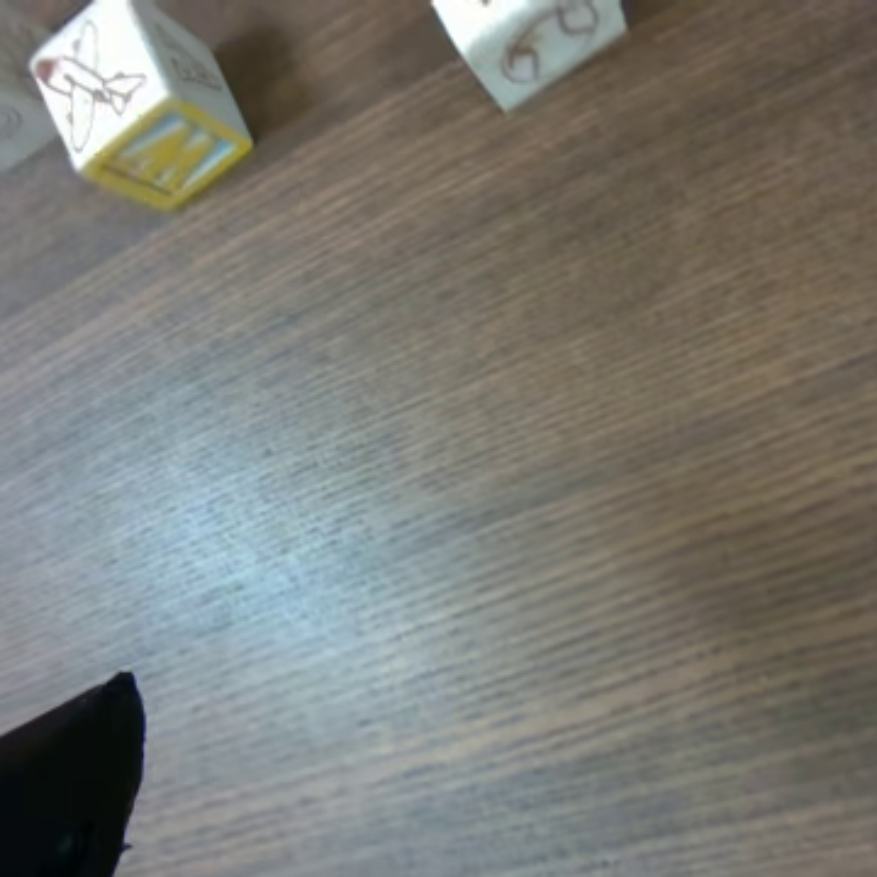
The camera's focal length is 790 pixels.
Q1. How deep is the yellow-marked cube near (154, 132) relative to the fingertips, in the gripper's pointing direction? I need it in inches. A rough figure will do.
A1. Looks like 5 in.

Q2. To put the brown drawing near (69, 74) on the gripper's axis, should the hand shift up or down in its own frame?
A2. It's up.

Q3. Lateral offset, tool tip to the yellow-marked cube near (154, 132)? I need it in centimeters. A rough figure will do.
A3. Approximately 8 cm left.

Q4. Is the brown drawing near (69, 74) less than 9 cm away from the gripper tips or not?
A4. no

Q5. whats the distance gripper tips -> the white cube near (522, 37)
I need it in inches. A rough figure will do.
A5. 5 in.

